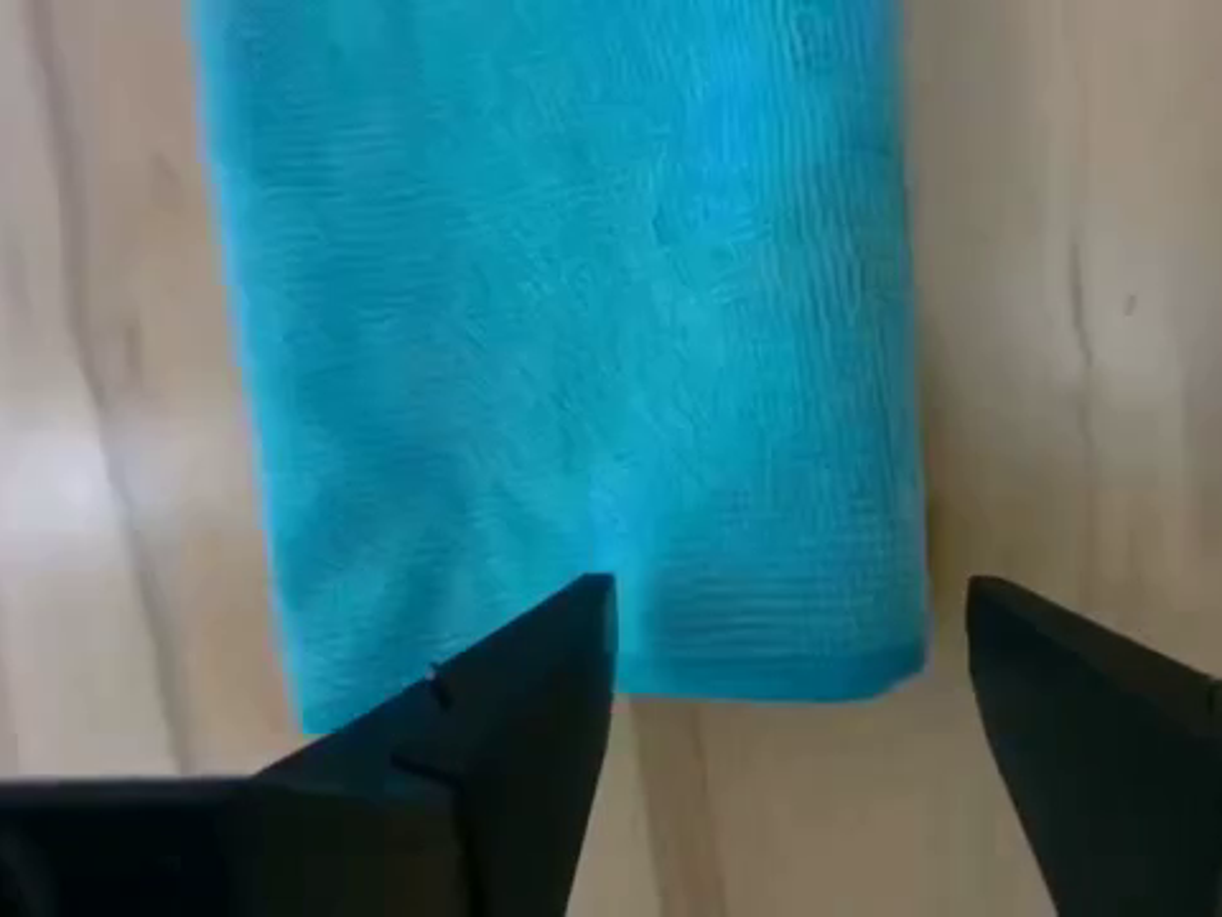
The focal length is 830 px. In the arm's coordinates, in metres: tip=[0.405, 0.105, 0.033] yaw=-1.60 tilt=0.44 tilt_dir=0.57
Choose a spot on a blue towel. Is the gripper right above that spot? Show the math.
Blue towel: pixel (561, 192)
Where the gripper would land: (804, 600)
Offset right in the image ≈ -0.036 m
Offset up in the image ≈ 0.061 m
Image right, in the arm's axes = (cos(yaw), sin(yaw)) = (cos(-1.60), sin(-1.60)) = (-0.029, -1.000)
Image up, in the arm's axes = (-sin(yaw), cos(yaw)) = (1.000, -0.029)
Move = offset right × image right + offset up × image up = -0.036 × (-0.029, -1.000) + 0.061 × (1.000, -0.029) = (0.062, 0.034) m
New position = tip + move = (0.405, 0.105) + (0.062, 0.034) = (0.467, 0.139) m
Distance to move = √(0.062² + 0.034²) = 0.071 m
Lined up (within 0.02 m)? 0.071 ≥ 0.02, so no
